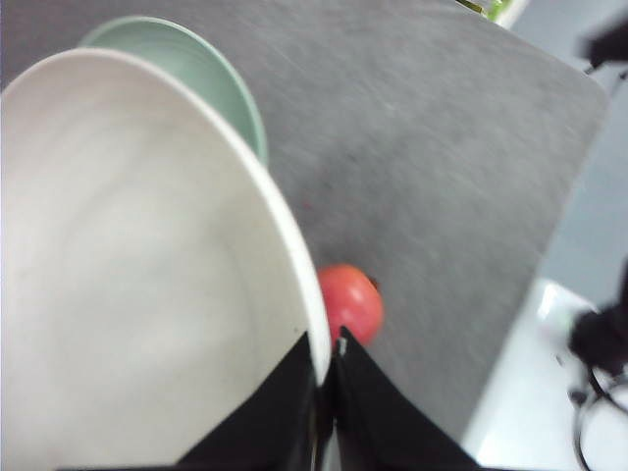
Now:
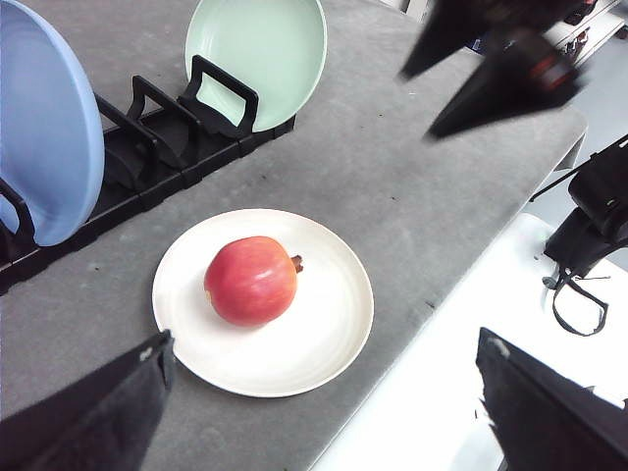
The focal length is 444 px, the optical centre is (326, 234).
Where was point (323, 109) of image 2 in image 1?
[277, 165]
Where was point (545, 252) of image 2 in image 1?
[570, 347]
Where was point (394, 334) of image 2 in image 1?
out of view
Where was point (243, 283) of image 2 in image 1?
out of view
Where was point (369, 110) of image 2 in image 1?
[337, 151]
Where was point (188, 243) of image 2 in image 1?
out of view
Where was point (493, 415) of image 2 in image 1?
on the gripper
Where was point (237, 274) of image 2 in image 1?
out of view
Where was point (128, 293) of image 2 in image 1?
out of view
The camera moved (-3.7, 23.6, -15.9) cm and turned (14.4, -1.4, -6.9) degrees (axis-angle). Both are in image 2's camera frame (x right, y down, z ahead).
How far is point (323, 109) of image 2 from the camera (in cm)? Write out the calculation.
Match in image 1: (277, 165)
Lens distortion: small
Corrected for the turn = (277, 165) rotated by (-14.4, 1.4, 6.9) degrees = (290, 272)
Shift in y = 272 − 109 = 163 px
Pixels from centre = 272 − 234 = 38 px
Depth = (focal length × move down − pixels from centre × move ahead) ÷ shift = (444 × 23.6 − 38 × (-15.9)) ÷ 163 = (10478.4 − (-604.2)) ÷ 163 = 11082.6 ÷ 163 = 68.0 cm
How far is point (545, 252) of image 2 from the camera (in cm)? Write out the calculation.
Match in image 1: (570, 347)
Lens distortion: small
Corrected for the turn = (570, 347) rotated by (-14.4, 1.4, 6.9) degrees = (589, 514)
Shift in y = 514 − 252 = 262 px
Pixels from centre = 514 − 234 = 280 px
Depth = (focal length × move down − pixels from centre × move ahead) ÷ shift = (444 × 23.6 − 280 × (-15.9)) ÷ 262 = (10478.4 − (-4452)) ÷ 262 = 14930.4 ÷ 262 = 57.0 cm
